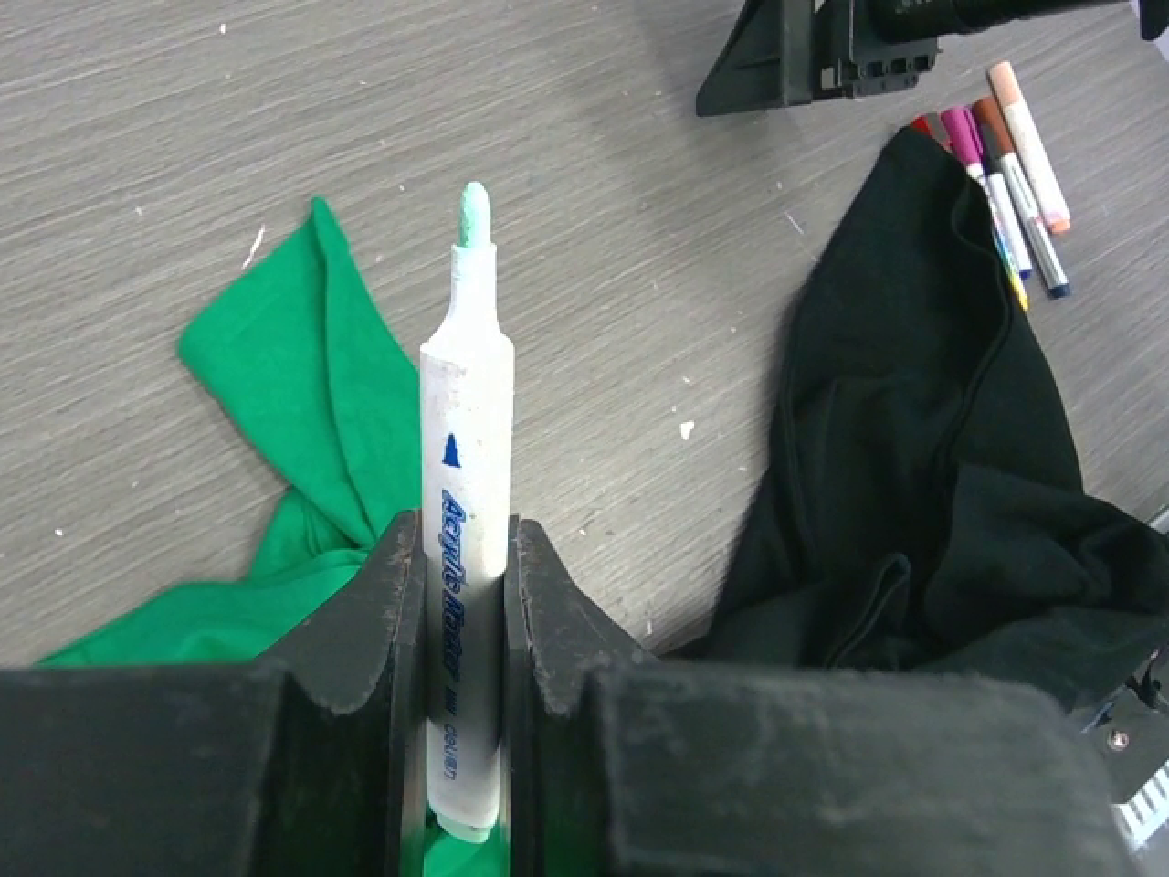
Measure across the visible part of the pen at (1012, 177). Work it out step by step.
True size ≈ 14.0 cm
Opposite edges: (981, 101), (1062, 297)
Size in pixels = sqrt((1062 - 981)^2 + (297 - 101)^2) = 212 px
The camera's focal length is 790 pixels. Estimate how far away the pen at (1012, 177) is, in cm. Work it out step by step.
Distance = focal length * true size / size in pixels = 790 * 14.0 / 212 = 52.2 cm
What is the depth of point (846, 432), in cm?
42.7
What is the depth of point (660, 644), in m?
0.39
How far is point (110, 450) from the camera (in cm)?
34.9
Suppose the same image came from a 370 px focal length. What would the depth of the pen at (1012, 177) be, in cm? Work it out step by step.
Distance = focal length * true size / size in pixels = 370 * 14.0 / 212 = 24.4 cm
